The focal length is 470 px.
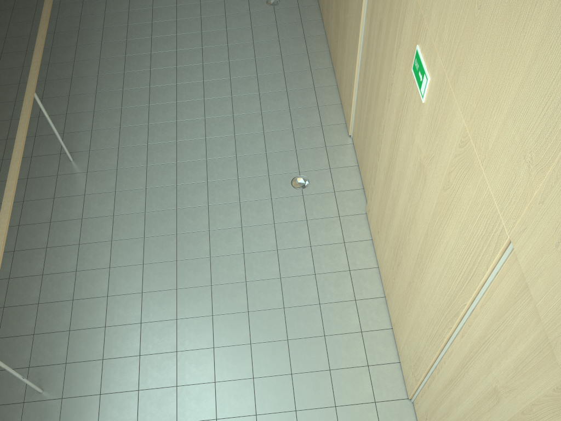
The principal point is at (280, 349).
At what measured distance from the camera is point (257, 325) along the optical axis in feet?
13.5

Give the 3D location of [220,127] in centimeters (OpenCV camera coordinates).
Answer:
(-67, -248, 521)

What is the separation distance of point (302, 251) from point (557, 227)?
118 inches

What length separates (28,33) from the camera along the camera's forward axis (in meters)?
6.13

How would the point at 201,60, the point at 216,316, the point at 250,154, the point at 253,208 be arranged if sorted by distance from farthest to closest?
the point at 201,60, the point at 250,154, the point at 253,208, the point at 216,316

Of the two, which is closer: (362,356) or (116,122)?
(362,356)

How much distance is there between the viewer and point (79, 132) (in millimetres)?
5281

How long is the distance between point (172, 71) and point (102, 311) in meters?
3.37

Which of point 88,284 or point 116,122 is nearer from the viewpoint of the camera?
point 88,284

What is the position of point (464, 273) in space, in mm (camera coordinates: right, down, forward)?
(949, -396, 2404)

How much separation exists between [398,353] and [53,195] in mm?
3881

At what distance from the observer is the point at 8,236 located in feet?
15.3

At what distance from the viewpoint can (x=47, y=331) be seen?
419cm

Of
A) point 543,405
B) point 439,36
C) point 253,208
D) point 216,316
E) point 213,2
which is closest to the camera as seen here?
point 543,405

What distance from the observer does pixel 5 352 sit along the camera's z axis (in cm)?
412

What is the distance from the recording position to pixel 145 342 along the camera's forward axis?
410 centimetres

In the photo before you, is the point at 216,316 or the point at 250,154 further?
the point at 250,154

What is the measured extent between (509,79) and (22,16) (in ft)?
23.5

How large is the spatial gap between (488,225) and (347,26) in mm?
3587

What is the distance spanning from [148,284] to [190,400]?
125cm

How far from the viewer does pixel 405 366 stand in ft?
12.3

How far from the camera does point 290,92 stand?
5406 mm

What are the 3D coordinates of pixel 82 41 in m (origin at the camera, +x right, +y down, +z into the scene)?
(-2.55, -3.98, 6.01)
